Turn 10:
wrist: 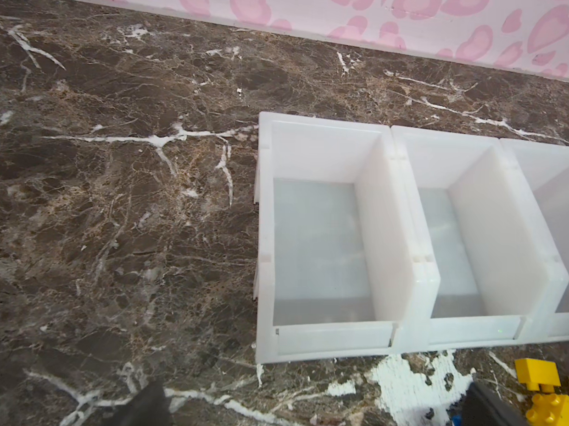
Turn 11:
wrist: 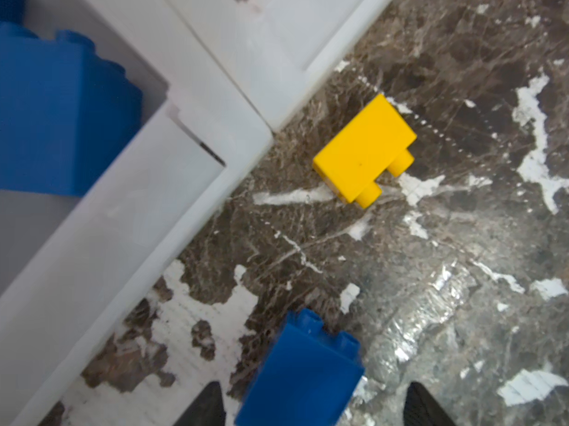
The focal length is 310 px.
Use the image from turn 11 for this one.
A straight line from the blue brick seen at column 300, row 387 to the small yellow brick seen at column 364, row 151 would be 0.078 m long.
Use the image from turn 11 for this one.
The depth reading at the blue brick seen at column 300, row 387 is 0.104 m.
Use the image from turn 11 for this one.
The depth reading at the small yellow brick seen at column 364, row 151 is 0.103 m.
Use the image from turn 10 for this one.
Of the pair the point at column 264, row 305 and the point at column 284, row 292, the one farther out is the point at column 284, row 292.
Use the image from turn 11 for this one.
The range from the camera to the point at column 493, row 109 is 0.116 m.
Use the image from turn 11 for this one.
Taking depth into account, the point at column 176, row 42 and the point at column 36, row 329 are 0.074 m apart.
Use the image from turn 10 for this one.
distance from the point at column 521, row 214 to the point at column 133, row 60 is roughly 0.437 m
